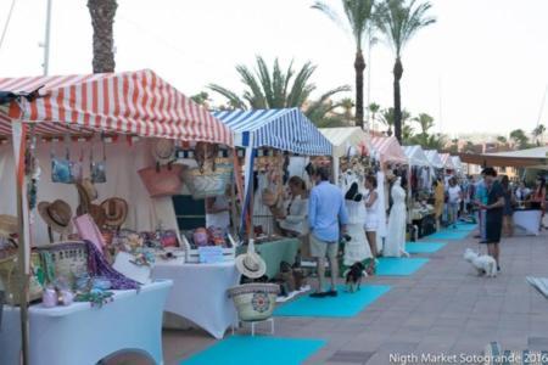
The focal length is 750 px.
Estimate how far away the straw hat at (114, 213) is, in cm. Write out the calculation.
Endpoints: (114, 196), (114, 227)
Physical span ~ 30.7 cm
Apparent span = 227 - 196 = 31 px
Depth = focal length * physical span / apparent span = 750 * 30.7 / 31 = 742.7 cm
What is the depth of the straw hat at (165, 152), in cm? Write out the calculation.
Endpoints: (164, 138), (164, 163)
Physical span ~ 27.3 cm
Apparent span = 163 - 138 = 25 px
Depth = focal length * physical span / apparent span = 750 * 27.3 / 25 = 819.0 cm
